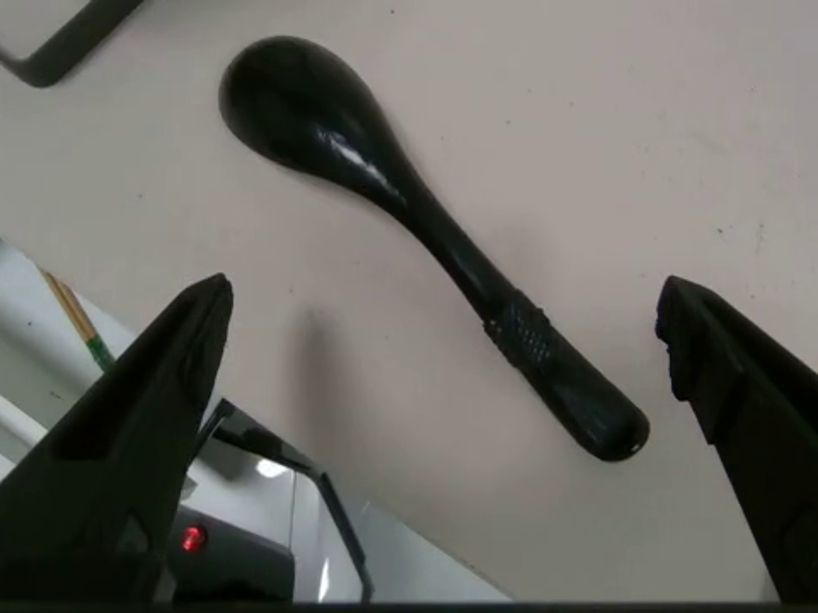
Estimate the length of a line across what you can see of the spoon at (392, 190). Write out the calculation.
Actual size ~ 16.1 cm
Edges: (240, 54), (648, 420)
Apparent size = sqrt((648 - 240)**2 + (420 - 54)**2) = 548 px
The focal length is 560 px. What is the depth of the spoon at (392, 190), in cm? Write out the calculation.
Distance from the camera = focal length * actual size / apparent size = 560 * 16.1 / 548 = 16.5 cm
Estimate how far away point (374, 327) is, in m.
0.167
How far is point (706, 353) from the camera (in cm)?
10.1
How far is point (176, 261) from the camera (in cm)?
16.9
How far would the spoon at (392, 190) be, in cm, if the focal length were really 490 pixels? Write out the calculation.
Distance from the camera = focal length * actual size / apparent size = 490 * 16.1 / 548 = 14.4 cm
